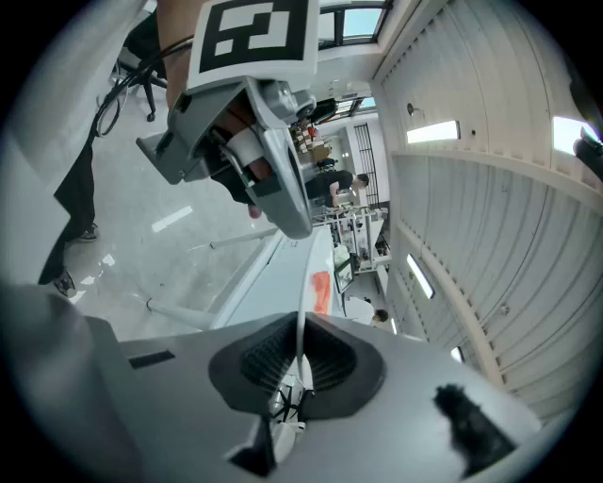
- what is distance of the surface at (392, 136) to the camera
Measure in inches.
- 99.6 in
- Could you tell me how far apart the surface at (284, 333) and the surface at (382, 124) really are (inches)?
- 160.8 in
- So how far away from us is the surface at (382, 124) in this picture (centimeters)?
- 249.8 cm
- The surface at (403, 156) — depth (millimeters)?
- 2410 mm
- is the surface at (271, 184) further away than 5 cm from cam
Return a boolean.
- true
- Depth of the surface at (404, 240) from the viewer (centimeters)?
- 323.7 cm
